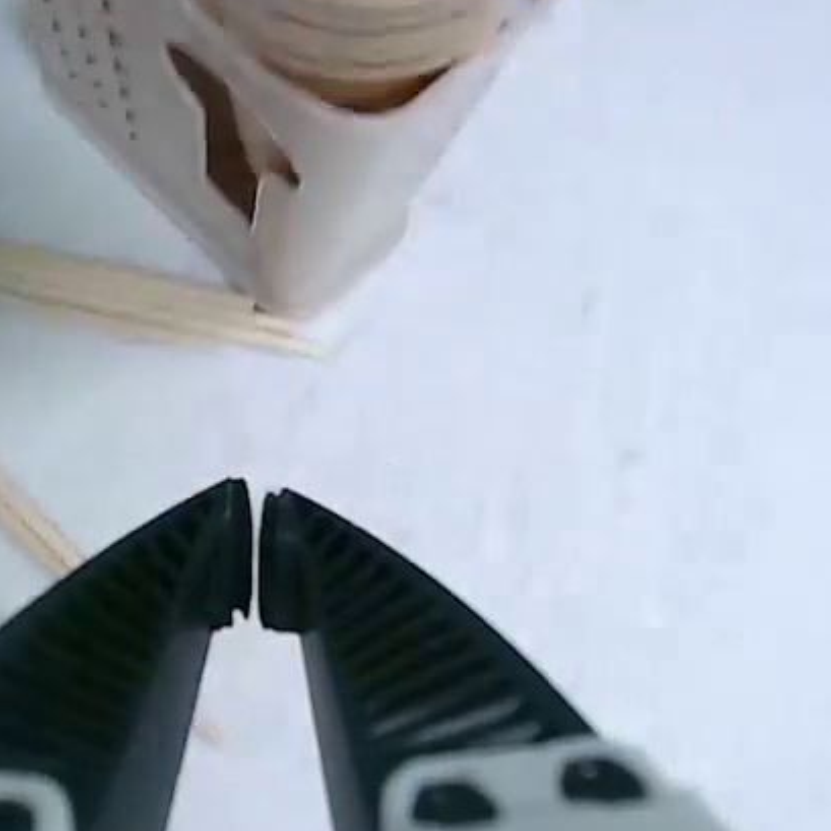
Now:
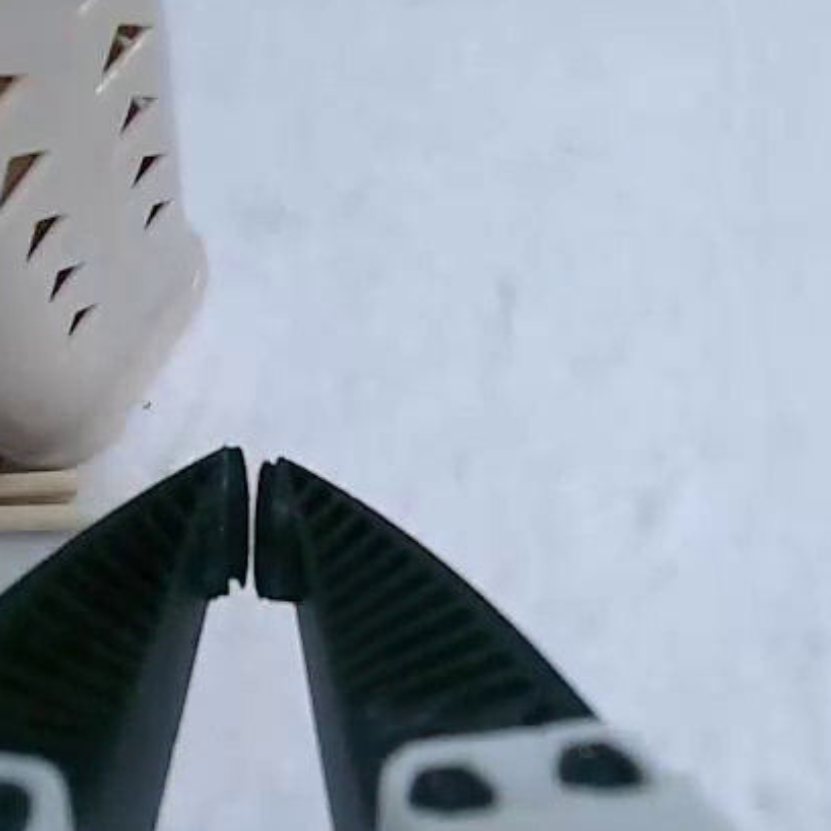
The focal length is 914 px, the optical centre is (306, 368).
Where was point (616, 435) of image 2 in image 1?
[631, 396]
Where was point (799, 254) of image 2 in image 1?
[794, 321]
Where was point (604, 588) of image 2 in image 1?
[588, 481]
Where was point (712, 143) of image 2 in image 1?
[772, 225]
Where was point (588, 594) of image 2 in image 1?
[578, 481]
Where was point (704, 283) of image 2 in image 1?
[725, 319]
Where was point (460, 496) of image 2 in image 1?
[524, 401]
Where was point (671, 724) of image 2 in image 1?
[597, 566]
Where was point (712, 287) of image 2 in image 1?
[729, 324]
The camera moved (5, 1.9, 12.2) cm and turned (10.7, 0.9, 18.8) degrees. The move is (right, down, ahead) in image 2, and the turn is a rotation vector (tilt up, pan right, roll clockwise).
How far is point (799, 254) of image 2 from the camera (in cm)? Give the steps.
In image 1: (794, 321)
Lens distortion: small
With the camera's turn undone = (794, 321) rotated by (-10.7, -0.9, -18.8) degrees = (759, 338)
Shift in y = 338 − 254 = 84 px
Pixels from centre = 338 − 368 = -30 px
Depth = (focal length × move down − pixels from centre × move ahead) / shift = (914 × 1.9 − (-30) × 12.2) / 84 = (1736.6 − (-366)) / 84 = 2102.6 / 84 = 25.0 cm
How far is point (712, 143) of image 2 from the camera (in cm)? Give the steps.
In image 1: (772, 225)
Lens distortion: small
With the camera's turn undone = (772, 225) rotated by (-10.7, -0.9, -18.8) degrees = (701, 259)
Shift in y = 259 − 143 = 116 px
Pixels from centre = 259 − 368 = -109 px
Depth = (focal length × move down − pixels from centre × move ahead) / shift = (914 × 1.9 − (-109) × 12.2) / 116 = (1736.6 − (-1329.8)) / 116 = 3066.4 / 116 = 26.4 cm
